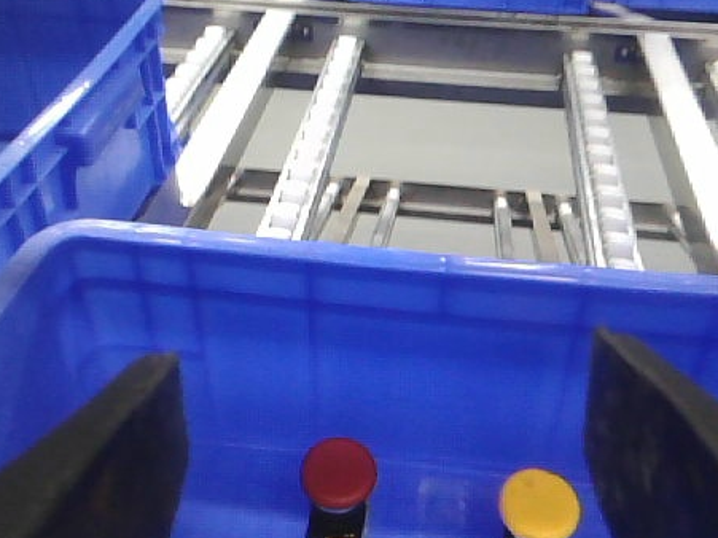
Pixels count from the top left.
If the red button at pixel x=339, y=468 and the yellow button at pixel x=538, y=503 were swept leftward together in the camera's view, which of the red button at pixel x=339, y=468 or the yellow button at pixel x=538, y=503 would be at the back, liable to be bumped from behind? the yellow button
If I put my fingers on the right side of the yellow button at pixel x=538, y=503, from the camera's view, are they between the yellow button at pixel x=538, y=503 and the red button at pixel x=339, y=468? no
